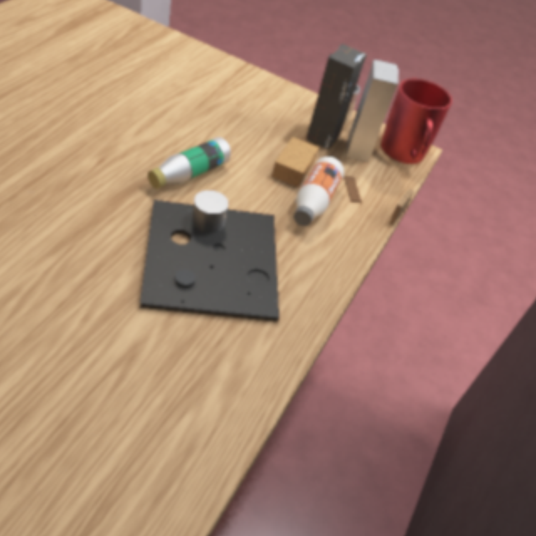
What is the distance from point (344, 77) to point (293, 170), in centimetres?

18 centimetres

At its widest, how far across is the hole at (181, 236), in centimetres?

3 centimetres

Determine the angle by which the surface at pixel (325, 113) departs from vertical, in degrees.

0 deg

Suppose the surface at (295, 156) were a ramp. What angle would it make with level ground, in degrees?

0 deg

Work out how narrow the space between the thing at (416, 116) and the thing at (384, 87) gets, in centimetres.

2 centimetres

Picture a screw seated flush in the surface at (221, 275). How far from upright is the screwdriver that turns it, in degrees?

0 deg

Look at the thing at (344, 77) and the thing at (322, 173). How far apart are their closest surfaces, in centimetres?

9 centimetres

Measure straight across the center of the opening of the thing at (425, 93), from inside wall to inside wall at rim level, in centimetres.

9 centimetres

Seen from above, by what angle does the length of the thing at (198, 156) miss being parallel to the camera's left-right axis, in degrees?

45 deg

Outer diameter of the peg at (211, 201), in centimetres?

5 centimetres

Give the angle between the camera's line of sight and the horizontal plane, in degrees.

44 deg

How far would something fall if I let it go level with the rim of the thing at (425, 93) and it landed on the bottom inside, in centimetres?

12 centimetres

